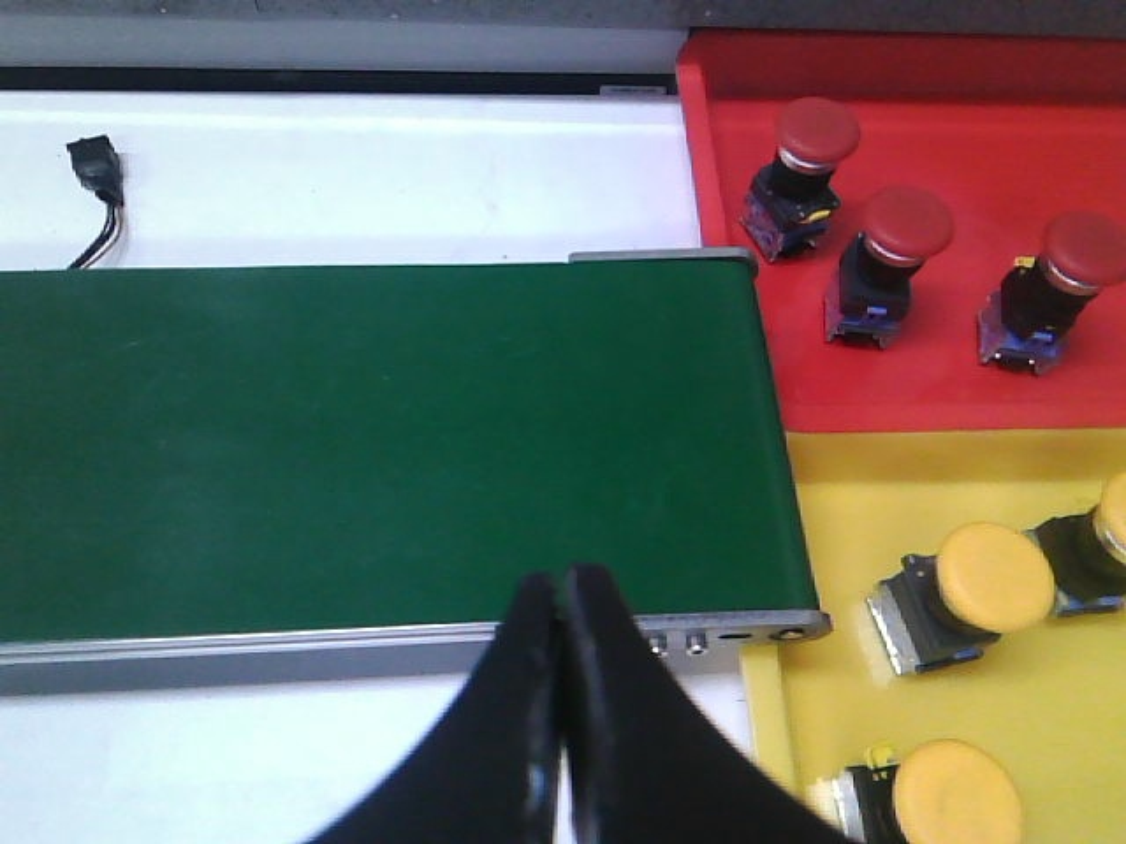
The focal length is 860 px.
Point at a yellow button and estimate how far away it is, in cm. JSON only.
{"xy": [952, 792], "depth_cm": 25.9}
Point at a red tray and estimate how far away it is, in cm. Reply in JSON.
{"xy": [1007, 127], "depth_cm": 50.2}
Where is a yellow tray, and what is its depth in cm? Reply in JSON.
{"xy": [1042, 702], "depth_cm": 34.3}
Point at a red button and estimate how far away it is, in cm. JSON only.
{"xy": [1084, 241], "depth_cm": 35.7}
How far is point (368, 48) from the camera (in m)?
0.487
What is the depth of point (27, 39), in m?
0.473
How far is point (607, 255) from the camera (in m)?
0.362
